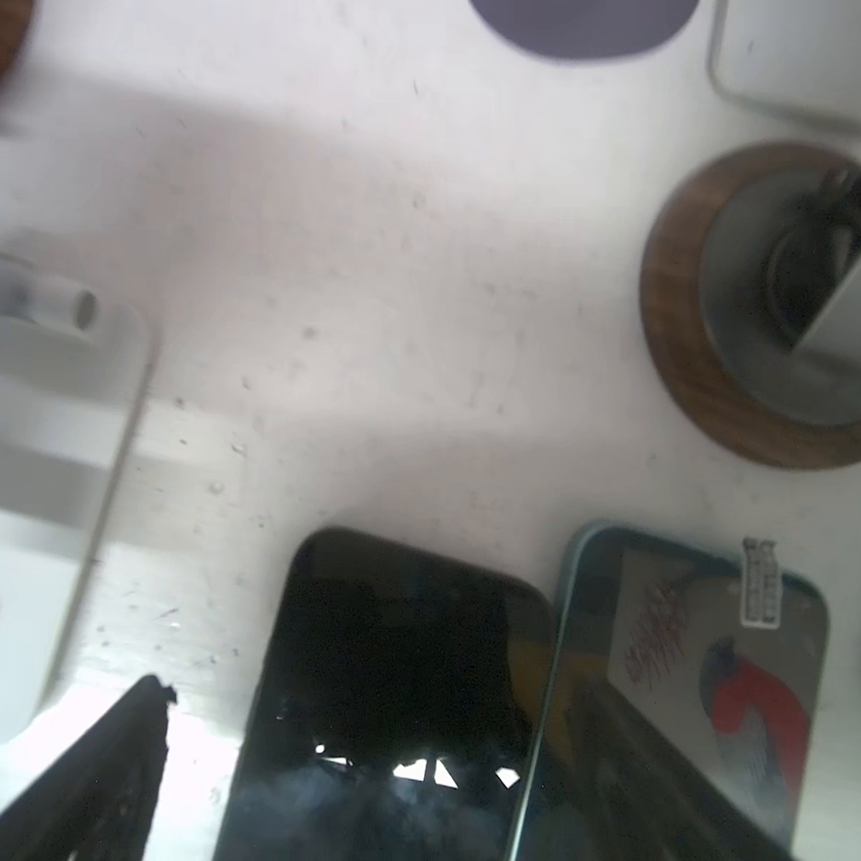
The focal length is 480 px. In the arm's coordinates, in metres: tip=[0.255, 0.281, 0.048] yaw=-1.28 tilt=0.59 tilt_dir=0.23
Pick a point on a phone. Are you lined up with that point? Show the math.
Phone: at (388, 745)
Going straight down, the gripper lands at: (370, 648)
Error right in the picture ~ 0.005 m
Error up in the picture ~ -0.022 m
Picture right, in the arm's axes = (cos(yaw), sin(yaw)) = (cos(-1.28), sin(-1.28)) = (0.287, -0.958)
Picture up, in the arm's axes = (-sin(yaw), cos(yaw)) = (0.958, 0.287)
Move = error right * picture right + error up * picture up = 0.005 * (0.287, -0.958) + (-0.022) * (0.958, 0.287) = (-0.020, -0.011) m
Target = tip + move = (0.255, 0.281) + (-0.020, -0.011) = (0.235, 0.270) m
Distance to move = sqrt((-0.020)**2 + (-0.011)**2) = 0.023 m
Lined up (within 0.02 m)? 0.023 >= 0.02, so no
